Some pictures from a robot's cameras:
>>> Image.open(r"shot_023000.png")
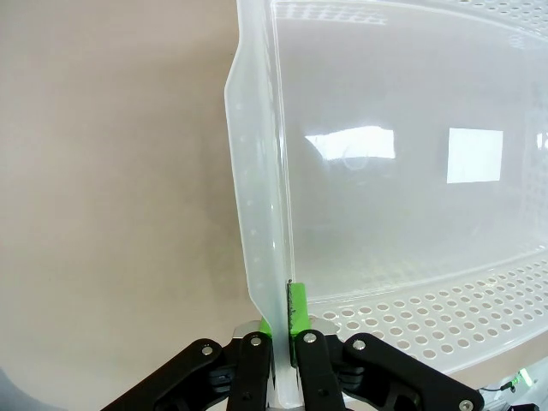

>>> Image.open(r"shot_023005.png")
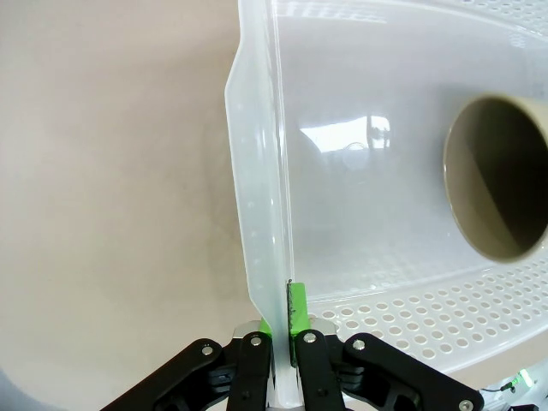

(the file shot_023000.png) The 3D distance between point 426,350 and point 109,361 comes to 24.4 cm.
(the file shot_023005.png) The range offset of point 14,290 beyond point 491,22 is 3.0 cm.
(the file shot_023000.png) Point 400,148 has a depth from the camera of 18.5 cm.
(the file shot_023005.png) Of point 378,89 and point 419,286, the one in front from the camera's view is point 378,89.
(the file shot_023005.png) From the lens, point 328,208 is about 19.5 cm away.
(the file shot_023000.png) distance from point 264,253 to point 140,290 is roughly 13.3 cm
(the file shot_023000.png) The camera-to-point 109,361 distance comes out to 21.9 cm.
